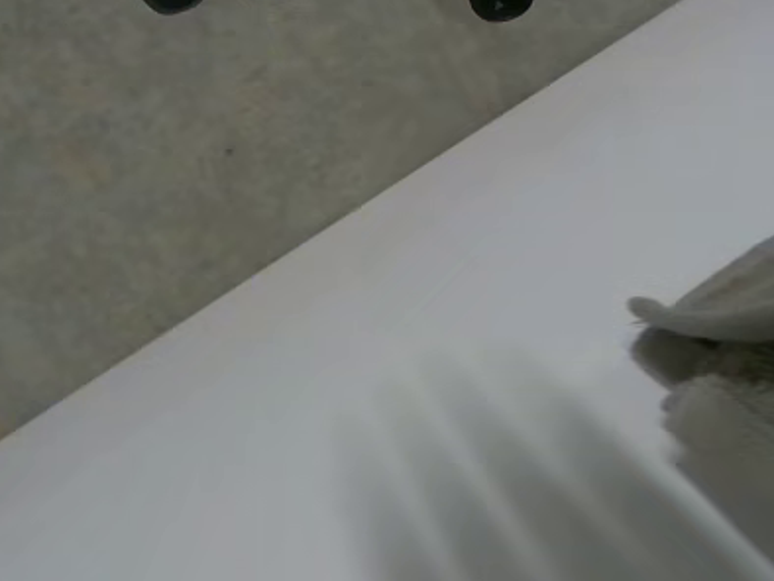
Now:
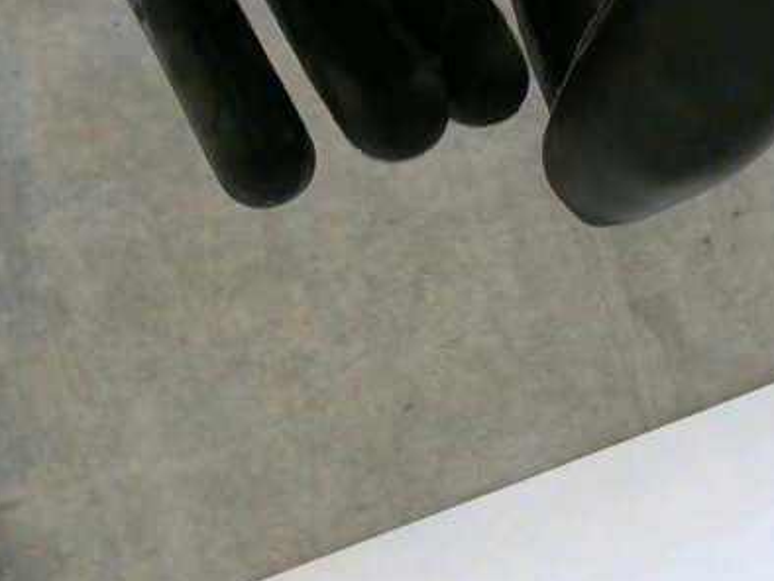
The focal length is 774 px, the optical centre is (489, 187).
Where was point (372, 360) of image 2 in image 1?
[174, 110]
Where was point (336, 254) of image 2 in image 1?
[98, 0]
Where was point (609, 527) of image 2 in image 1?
[450, 199]
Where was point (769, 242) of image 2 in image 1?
out of view
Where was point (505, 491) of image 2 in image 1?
[353, 214]
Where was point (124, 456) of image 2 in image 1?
out of view
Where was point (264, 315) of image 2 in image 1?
[34, 84]
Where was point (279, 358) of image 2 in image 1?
[68, 128]
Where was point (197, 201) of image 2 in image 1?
out of view
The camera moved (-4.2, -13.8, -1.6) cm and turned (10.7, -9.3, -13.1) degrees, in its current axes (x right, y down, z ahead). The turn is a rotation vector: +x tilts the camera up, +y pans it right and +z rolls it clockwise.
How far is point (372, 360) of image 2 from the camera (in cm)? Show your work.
Match in image 1: (174, 110)
Lens distortion: small
Without the rotation = (174, 110) rotated by (-10.7, 9.3, 13.1) degrees = (322, 203)
Shift in y = 203 - 360 = -157 px
Pixels from centre = 203 - 187 = 16 px
Depth = (focal length * move down - pixels from centre * move ahead) / shift = (774 * (-13.8) - 16 * (-1.6)) / (-157) = (-10681.2 - (-25.6)) / (-157) = -10655.6 / (-157) = 67.9 cm
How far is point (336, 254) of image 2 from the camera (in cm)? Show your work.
Match in image 1: (98, 0)
Lens distortion: small
Without the rotation = (98, 0) rotated by (-10.7, 9.3, 13.1) degrees = (285, 92)
Shift in y = 92 - 254 = -162 px
Pixels from centre = 92 - 187 = -95 px
Depth = (focal length * move down - pixels from centre * move ahead) / shift = (774 * (-13.8) - (-95) * (-1.6)) / (-162) = (-10681.2 - 152) / (-162) = -10833.2 / (-162) = 66.9 cm
